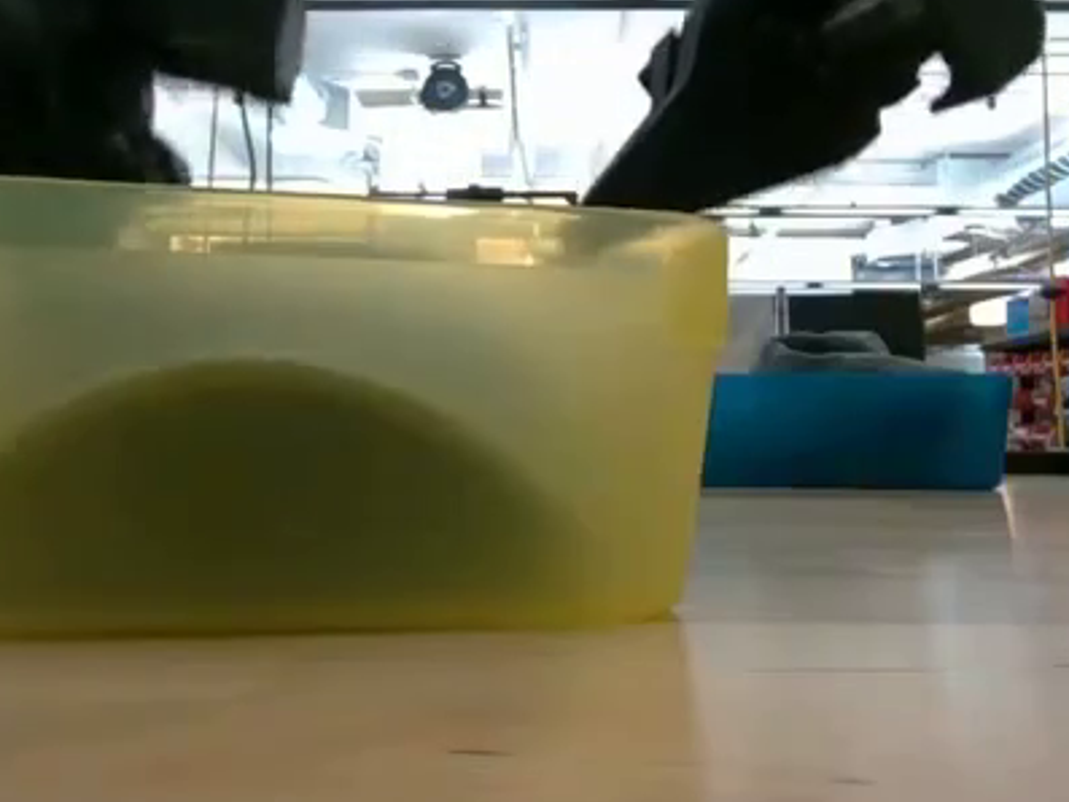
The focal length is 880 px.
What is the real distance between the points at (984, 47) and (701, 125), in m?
0.087
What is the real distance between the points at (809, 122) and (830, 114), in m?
0.007
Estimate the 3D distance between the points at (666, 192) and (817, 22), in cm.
6.0
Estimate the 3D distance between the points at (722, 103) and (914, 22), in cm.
7.7
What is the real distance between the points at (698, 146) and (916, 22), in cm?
8.1
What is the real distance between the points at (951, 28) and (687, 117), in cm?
8.5
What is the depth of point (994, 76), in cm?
18.2
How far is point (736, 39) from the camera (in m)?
0.233
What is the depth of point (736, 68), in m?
0.245
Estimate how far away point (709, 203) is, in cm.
25.6
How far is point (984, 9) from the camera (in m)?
0.180
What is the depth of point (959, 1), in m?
0.179
